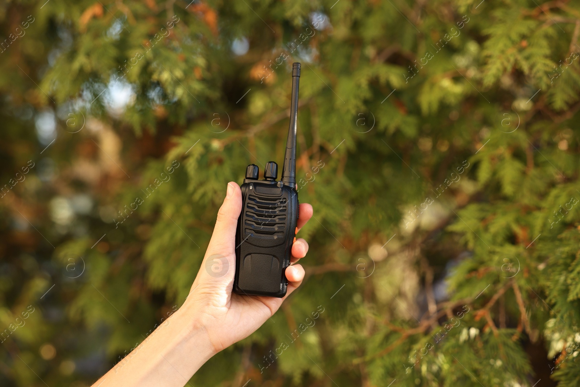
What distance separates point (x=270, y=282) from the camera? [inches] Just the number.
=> 21.8
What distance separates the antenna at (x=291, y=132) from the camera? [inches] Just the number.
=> 21.4
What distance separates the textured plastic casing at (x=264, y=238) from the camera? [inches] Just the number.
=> 22.0
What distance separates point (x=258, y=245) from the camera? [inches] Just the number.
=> 22.1
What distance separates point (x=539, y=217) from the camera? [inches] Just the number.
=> 26.2
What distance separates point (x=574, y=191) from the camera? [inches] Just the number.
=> 25.2
